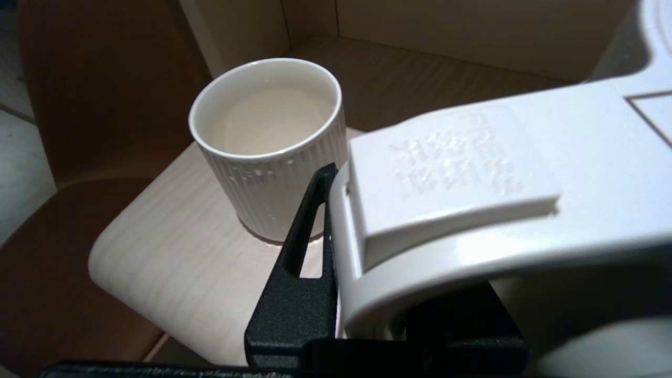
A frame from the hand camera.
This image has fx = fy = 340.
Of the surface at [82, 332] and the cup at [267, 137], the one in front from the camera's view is the cup at [267, 137].
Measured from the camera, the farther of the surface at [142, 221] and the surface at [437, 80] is the surface at [437, 80].
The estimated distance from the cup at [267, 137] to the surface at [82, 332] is 51.3 cm.
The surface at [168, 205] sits 30.7 cm from the camera.
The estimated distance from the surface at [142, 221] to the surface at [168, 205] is 2.5 cm.
